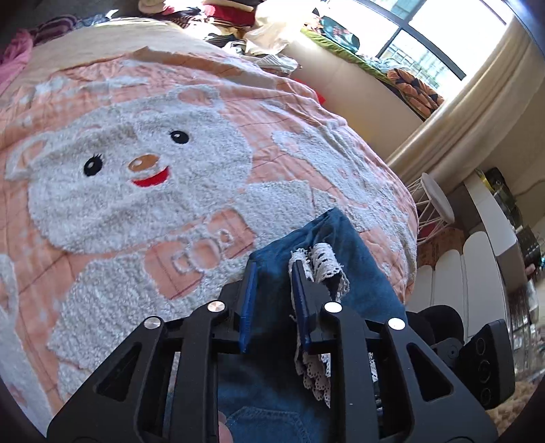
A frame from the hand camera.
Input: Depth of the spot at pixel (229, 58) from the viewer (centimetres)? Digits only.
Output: 50.0
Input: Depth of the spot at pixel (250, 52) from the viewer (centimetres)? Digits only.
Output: 115.6
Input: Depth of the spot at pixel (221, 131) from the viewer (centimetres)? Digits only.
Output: 27.6
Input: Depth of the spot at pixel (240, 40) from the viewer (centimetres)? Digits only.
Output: 120.8
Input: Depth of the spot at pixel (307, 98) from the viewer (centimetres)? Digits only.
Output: 46.6
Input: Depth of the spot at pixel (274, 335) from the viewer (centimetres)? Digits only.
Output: 13.4
